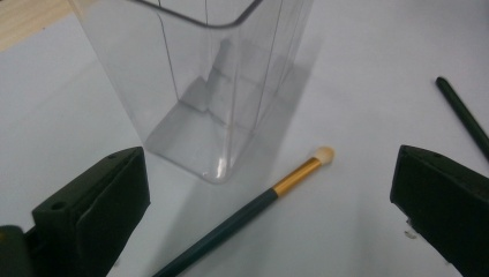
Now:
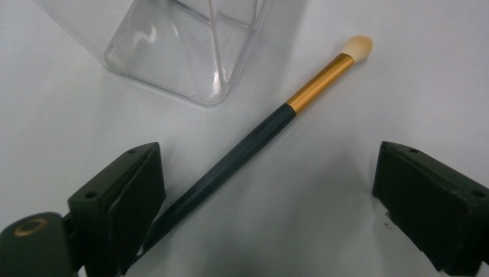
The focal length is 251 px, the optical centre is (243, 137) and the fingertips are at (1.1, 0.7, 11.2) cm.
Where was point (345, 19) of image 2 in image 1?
[317, 133]
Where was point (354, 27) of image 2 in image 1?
[323, 139]
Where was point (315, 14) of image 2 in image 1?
[296, 128]
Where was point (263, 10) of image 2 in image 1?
[261, 123]
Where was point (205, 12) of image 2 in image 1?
[225, 120]
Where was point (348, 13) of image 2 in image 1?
[319, 130]
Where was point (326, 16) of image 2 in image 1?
[304, 130]
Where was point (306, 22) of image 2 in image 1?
[290, 133]
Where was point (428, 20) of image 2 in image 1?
[374, 140]
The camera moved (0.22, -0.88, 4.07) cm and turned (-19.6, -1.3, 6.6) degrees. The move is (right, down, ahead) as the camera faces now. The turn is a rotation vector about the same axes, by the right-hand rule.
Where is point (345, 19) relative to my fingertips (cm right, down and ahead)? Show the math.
Same point in image 1: (317, 133)
Lens distortion: small
Corrected for the turn = (317, 133) rotated by (19.6, 1.3, -6.6) degrees = (323, 33)
Disparity in x = 323 - 345 = -22 px
Pixels from centre = 323 - 243 = 80 px
Depth = (focal length · move right - pixels from centre · move ahead) / disparity = (251 · 0.22 - 80 · 4.07) / (-22) = (55.22 - 325.6) / (-22) = -270.38 / (-22) = 12.3 cm
Right of the camera = (x - centre x) · depth / focal length = (345 - 243) · 12.3 / 251 = 5.0 cm
Down from the camera = (y - centre y) · depth / focal length = (19 - 137) · 12.3 / 251 = -5.8 cm
From the fingertips = (right, down, depth) - fingertips = (5.0, -5.8, 12.3) - (1.1, 0.7, 11.2) = (3.9, -6.5, 1.1) cm
Between the fingers? no
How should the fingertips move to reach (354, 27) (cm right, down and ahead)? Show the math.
Same point in image 1: (323, 139)
Lens distortion: small
Corrected for the turn = (323, 139) rotated by (19.6, 1.3, -6.6) degrees = (329, 39)
Disparity in x = 329 - 354 = -25 px
Pixels from centre = 329 - 243 = 86 px
Depth = (focal length · move right - pixels from centre · move ahead) / disparity = (251 · 0.22 - 86 · 4.07) / (-25) = (55.22 - 350.02) / (-25) = -294.8 / (-25) = 11.8 cm
Right of the camera ≈ 5.3 cm
Down from the camera ≈ -5.3 cm
From the fingertips = (right, down, depth) - fingertips = (5.3, -5.3, 11.8) - (1.1, 0.7, 11.2) = (4.2, -6.0, 0.6) cm
Between the fingers? no
